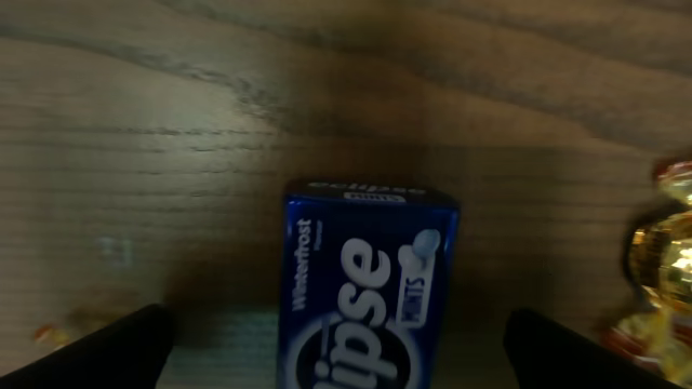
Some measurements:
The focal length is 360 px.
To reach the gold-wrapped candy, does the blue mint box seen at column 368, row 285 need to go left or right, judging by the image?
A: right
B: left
A: right

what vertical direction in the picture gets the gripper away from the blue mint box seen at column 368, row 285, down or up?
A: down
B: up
A: down

